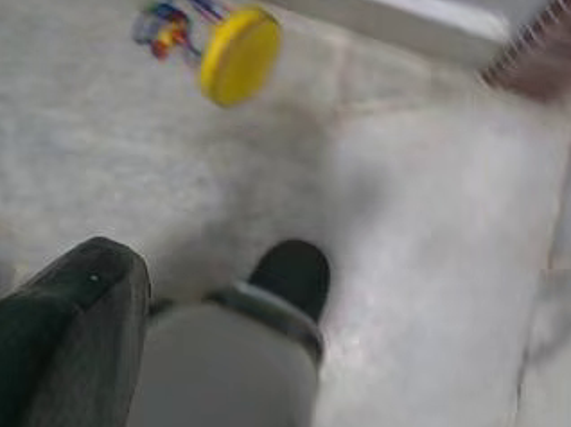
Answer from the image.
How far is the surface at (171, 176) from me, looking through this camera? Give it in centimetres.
62.9 centimetres
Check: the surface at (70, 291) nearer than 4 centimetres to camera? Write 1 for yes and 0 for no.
0
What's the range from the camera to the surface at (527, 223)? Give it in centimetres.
61.8 centimetres
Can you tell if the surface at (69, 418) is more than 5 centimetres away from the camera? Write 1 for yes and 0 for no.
1
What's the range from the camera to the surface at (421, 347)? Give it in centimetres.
61.6 centimetres
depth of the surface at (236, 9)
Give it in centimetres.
64.0 centimetres
